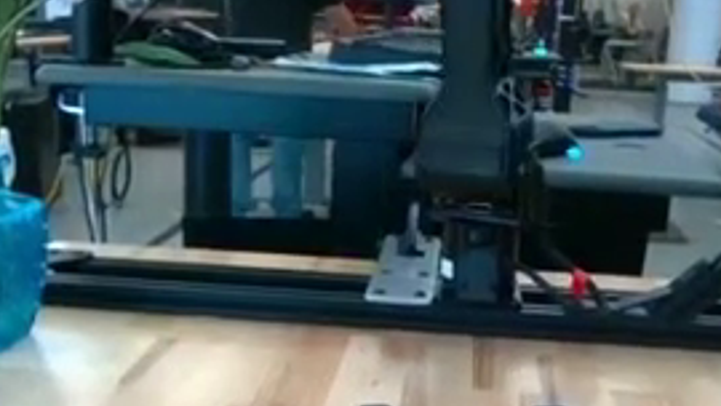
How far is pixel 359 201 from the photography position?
102.1cm

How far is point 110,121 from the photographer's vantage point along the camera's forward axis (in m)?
1.03

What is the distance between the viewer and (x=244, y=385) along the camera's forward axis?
52.8 cm

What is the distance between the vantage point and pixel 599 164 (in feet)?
3.20

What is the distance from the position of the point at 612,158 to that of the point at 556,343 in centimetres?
46.0

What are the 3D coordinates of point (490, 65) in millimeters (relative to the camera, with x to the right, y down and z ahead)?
(85, -88, 573)

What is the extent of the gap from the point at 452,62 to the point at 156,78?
517mm

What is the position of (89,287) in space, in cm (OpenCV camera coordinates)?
(-20.5, 6.5, 65.8)

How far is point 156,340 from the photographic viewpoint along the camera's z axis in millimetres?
598

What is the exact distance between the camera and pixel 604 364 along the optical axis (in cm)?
57.8

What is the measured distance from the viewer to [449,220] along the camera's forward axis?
634mm

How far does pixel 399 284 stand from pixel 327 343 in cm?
9.5

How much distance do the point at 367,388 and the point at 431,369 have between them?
2.09 inches

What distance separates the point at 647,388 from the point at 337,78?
0.56m

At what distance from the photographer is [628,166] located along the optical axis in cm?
98.2

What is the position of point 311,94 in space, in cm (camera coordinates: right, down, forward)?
(-5.4, -11.7, 97.2)

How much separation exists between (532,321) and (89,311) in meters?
0.33

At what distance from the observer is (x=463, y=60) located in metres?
0.58
